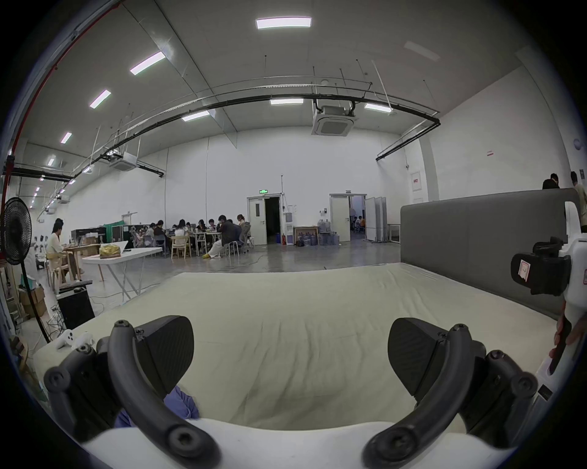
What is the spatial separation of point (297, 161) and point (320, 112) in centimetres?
375.7

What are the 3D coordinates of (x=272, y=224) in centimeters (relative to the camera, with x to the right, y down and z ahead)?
(-94.5, -49.7, 774.1)

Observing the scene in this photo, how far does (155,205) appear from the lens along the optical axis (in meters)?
6.93

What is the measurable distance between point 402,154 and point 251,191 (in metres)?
7.76

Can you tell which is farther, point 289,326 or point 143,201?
point 143,201

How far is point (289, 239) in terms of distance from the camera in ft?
23.54

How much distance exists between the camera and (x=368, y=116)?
5.82m

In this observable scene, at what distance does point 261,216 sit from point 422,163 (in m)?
7.69

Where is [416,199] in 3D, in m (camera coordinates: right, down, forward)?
(5.850, -1.689, 6.820)

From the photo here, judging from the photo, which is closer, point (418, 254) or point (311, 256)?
point (418, 254)

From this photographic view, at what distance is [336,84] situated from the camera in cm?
387.5

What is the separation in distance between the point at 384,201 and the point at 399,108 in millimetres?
3846

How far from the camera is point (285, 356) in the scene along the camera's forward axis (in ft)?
1.41

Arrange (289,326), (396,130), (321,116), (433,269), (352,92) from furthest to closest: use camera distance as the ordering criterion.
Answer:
(396,130) → (352,92) → (321,116) → (433,269) → (289,326)

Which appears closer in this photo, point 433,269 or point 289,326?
point 289,326

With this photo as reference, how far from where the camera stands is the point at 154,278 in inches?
101.72

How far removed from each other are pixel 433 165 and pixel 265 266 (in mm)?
8267

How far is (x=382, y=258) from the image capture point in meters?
3.93

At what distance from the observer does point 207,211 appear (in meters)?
7.15

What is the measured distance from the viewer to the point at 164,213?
7007mm

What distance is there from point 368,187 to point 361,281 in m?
7.40

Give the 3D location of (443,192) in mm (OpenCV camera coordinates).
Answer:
(6599, -1894, 5662)

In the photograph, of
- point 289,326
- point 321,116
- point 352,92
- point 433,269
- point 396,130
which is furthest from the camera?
point 396,130
